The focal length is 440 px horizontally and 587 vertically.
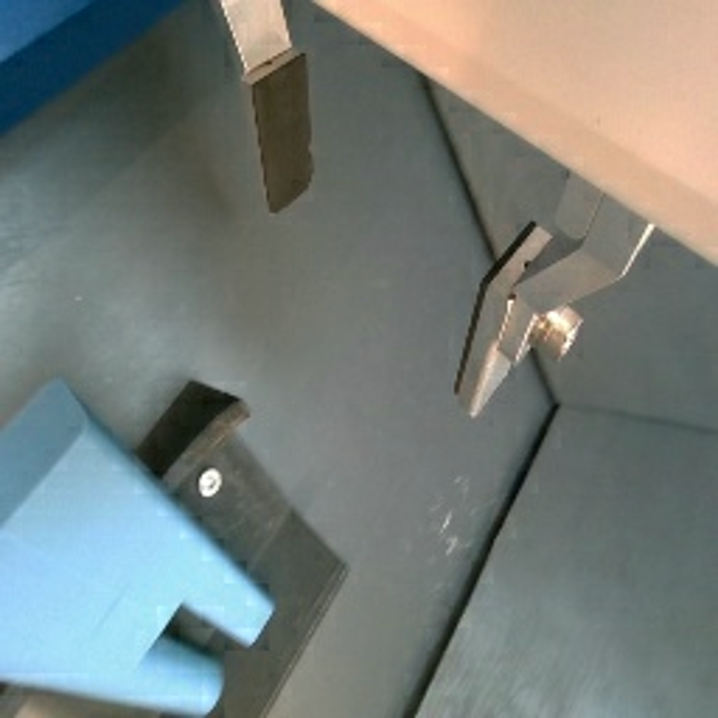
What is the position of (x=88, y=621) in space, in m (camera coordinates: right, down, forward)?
(-0.074, 0.056, 0.123)

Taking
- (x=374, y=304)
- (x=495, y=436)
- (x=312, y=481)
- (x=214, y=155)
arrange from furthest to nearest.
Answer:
(x=495, y=436)
(x=374, y=304)
(x=312, y=481)
(x=214, y=155)

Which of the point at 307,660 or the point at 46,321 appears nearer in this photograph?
the point at 46,321

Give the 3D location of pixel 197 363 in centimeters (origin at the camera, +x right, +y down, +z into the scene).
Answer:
(-7.8, 0.2, 22.2)

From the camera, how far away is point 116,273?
20.1 cm

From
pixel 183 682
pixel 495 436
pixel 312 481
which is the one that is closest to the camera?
pixel 183 682

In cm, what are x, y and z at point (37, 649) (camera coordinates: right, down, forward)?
(-8.1, 5.6, 11.2)

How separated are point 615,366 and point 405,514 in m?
0.202

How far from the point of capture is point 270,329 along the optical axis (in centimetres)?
24.3

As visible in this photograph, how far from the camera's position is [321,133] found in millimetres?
256

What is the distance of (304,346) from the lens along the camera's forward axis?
9.99 inches

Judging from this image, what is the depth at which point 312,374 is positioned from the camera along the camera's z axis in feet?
0.845

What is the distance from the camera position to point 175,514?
13.8cm

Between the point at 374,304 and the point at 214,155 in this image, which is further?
the point at 374,304

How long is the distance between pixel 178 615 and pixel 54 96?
7.31 inches

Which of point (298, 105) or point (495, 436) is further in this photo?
point (495, 436)

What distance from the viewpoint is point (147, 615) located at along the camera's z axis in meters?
0.143

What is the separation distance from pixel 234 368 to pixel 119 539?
4.58 inches

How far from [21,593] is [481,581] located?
295 mm

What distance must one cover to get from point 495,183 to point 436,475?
0.531 ft

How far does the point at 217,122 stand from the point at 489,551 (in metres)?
0.299

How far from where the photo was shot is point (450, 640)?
1.027 ft

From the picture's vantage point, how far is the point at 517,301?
0.100 metres
